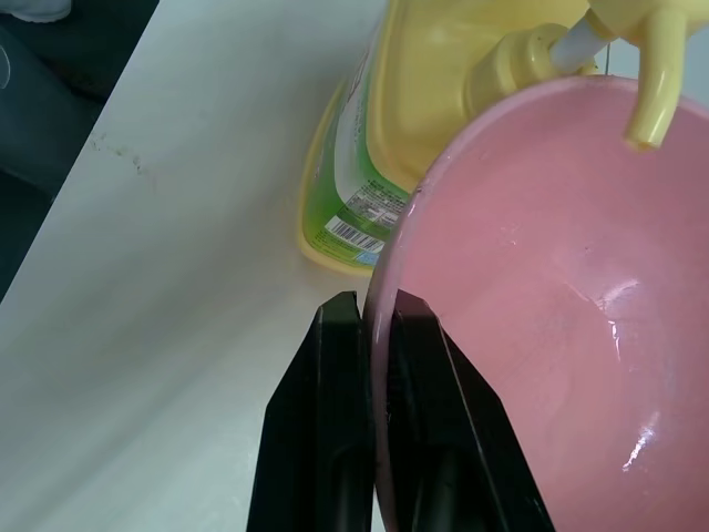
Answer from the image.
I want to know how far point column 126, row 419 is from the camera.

8.3 inches

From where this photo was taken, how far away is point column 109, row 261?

8.8 inches

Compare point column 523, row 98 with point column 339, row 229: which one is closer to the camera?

point column 523, row 98

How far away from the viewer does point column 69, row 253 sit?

8.6 inches

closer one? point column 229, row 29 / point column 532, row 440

point column 532, row 440

